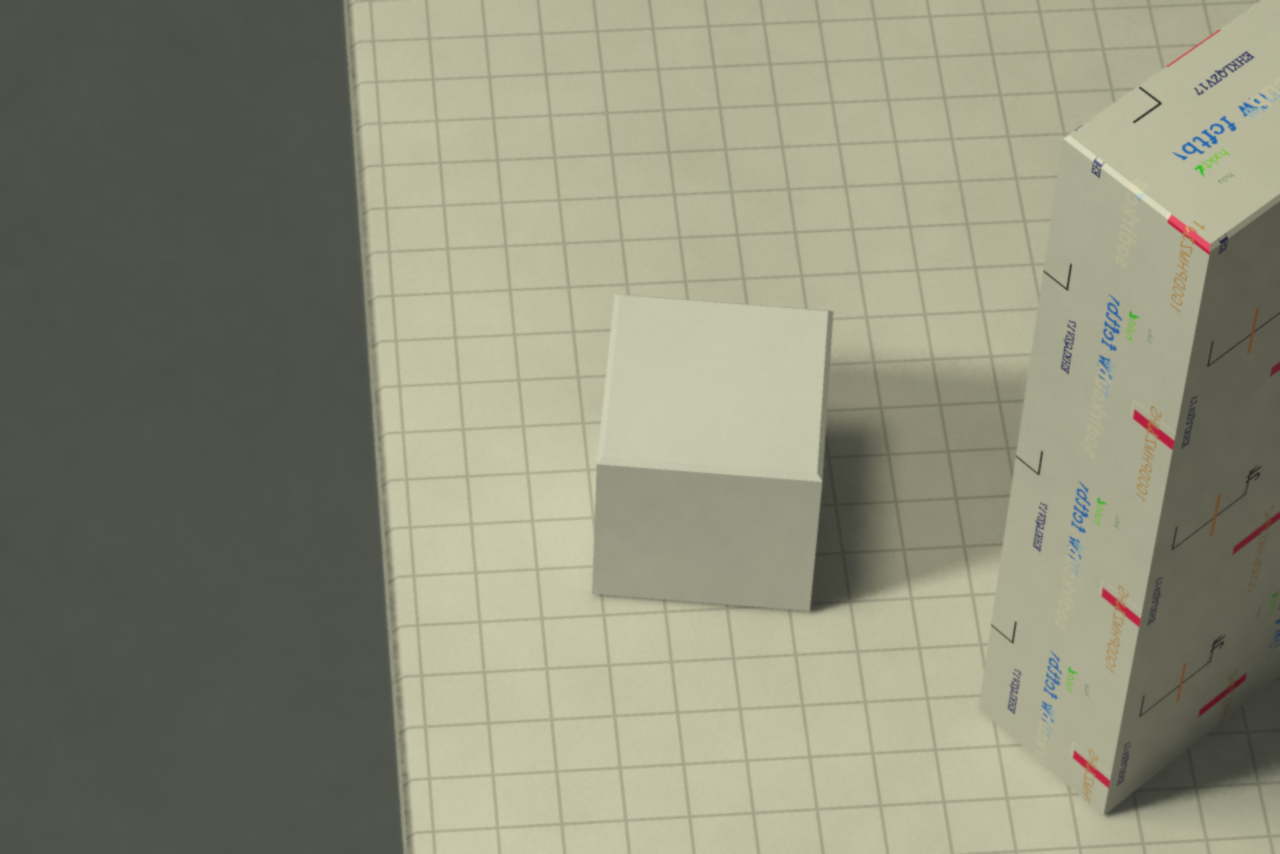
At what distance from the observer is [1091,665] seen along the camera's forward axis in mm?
919

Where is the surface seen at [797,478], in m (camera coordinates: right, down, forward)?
(0.032, 0.010, 0.944)

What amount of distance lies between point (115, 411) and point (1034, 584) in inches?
44.31

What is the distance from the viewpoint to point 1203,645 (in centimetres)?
92.8

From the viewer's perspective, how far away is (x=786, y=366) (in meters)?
0.96

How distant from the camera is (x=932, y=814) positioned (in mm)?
947

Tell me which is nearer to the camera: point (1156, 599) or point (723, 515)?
point (1156, 599)

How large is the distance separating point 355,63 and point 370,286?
0.223 ft

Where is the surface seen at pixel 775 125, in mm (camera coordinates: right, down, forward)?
(31, -69, 1066)

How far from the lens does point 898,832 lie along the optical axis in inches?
37.16

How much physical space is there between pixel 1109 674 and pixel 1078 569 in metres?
0.03

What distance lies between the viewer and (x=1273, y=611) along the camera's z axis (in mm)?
945

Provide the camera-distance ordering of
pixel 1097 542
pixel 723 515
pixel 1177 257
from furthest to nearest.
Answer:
pixel 723 515 > pixel 1097 542 > pixel 1177 257

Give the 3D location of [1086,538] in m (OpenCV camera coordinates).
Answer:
(0.086, 0.021, 0.895)

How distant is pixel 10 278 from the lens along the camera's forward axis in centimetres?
204.8

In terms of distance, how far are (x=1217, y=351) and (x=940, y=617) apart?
0.15 meters

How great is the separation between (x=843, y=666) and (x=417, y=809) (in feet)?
0.31

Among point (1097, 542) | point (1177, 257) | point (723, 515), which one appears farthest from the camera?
point (723, 515)

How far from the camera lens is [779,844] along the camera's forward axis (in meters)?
0.94

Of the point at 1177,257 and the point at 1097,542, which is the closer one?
the point at 1177,257

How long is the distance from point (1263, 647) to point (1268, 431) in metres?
0.08

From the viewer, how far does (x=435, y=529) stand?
989 mm
